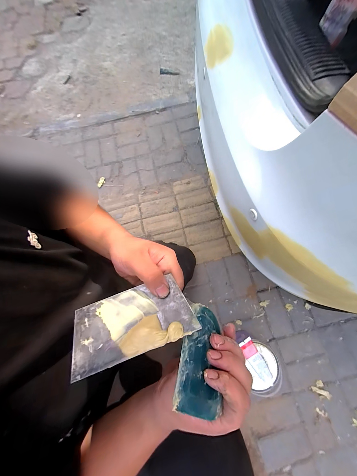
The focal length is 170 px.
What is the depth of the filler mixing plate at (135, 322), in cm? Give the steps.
Edge pixels: (70, 379), (200, 325)
Real span: about 16.2 cm
Apparent span = sqrt((200 - 70)^2 + (379 - 325)^2) = 141 px
Distance from the camera = focal length * real span / apparent span = 170 * 16.2 / 141 = 19.5 cm
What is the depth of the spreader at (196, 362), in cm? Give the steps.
Edge pixels: (198, 303), (198, 418)
Real span: about 12.9 cm
Apparent span = 418 - 303 = 115 px
Distance from the camera = focal length * real span / apparent span = 170 * 12.9 / 115 = 19.1 cm
